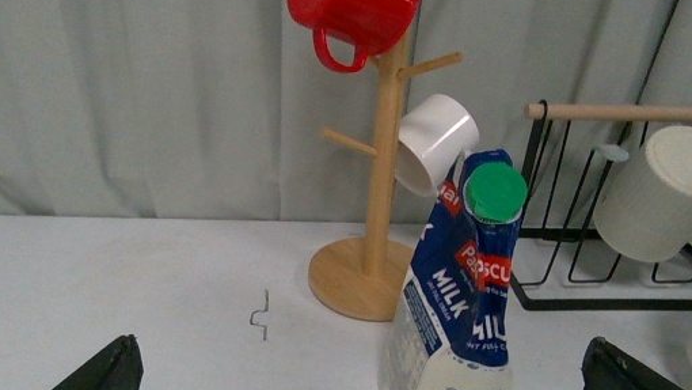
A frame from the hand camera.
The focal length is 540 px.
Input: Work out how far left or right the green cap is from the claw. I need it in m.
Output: 0.092 right
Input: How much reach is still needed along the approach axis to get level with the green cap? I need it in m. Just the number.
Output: 0.175
